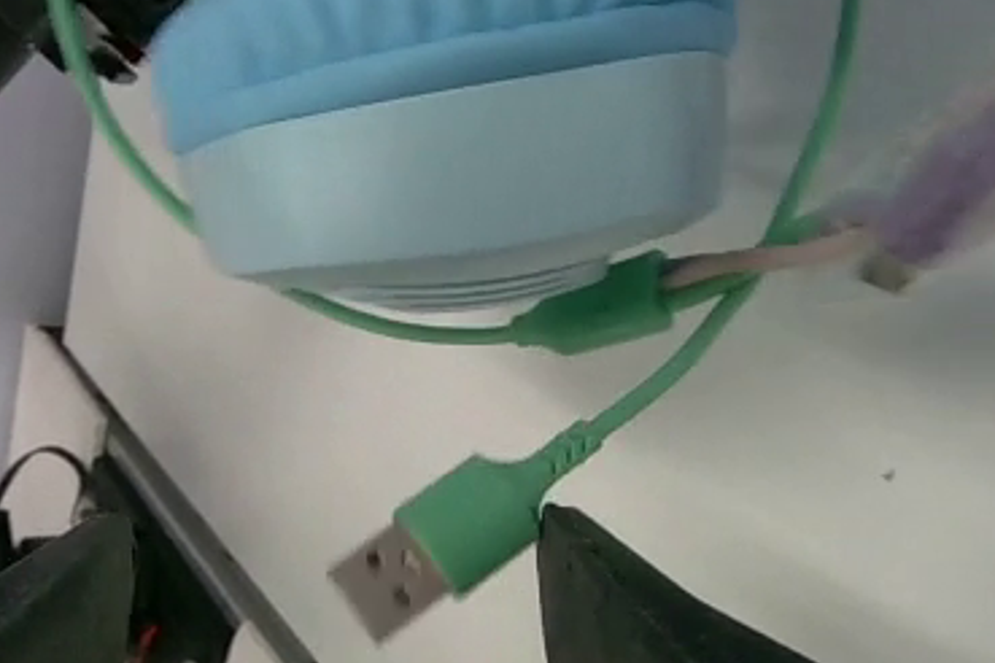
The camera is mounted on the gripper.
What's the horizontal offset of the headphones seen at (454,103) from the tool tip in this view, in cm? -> right: 1.5
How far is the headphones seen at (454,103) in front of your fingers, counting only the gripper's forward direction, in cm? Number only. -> 2.4
